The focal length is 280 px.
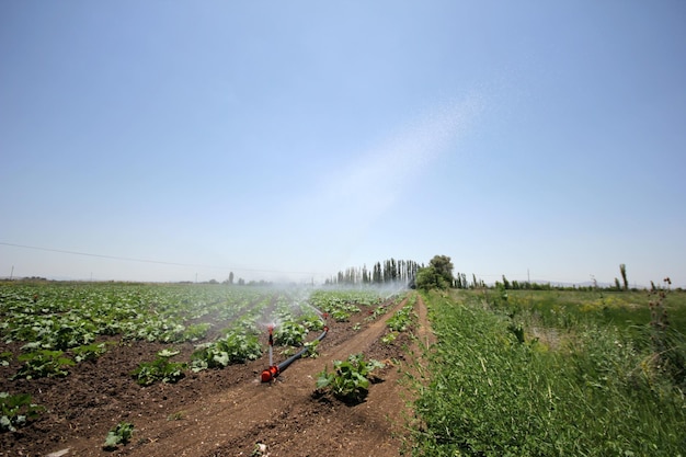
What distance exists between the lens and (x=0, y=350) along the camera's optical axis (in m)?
8.69

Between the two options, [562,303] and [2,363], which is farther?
[562,303]

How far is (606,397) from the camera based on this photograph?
4.34 metres

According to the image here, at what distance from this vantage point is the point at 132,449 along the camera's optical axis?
13.5 ft

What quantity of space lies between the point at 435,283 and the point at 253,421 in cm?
6692

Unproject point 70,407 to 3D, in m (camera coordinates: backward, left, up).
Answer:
(-5.38, 5.24, -3.44)

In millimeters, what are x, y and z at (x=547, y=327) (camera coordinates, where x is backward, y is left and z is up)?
(-13445, -9837, -4747)

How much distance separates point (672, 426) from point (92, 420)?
8687 millimetres

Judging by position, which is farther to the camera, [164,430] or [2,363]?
[2,363]

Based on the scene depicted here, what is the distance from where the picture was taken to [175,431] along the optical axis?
15.1 ft

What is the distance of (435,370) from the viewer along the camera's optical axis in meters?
5.16

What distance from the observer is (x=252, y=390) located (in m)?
6.26

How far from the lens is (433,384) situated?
14.9 feet

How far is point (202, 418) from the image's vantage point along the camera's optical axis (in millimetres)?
5051

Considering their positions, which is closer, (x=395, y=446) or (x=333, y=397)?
(x=395, y=446)

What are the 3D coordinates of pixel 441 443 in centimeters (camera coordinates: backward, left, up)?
(-351, -123, -270)

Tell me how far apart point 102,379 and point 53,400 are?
45.0 inches

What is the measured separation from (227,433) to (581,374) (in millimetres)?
6619

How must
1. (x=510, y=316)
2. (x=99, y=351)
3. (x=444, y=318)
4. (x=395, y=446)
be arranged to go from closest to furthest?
(x=395, y=446), (x=99, y=351), (x=444, y=318), (x=510, y=316)

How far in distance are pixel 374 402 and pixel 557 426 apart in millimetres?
3297

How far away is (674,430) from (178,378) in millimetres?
8820

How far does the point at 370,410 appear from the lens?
5.21 m

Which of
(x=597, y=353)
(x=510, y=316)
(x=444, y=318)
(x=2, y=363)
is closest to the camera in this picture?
(x=597, y=353)
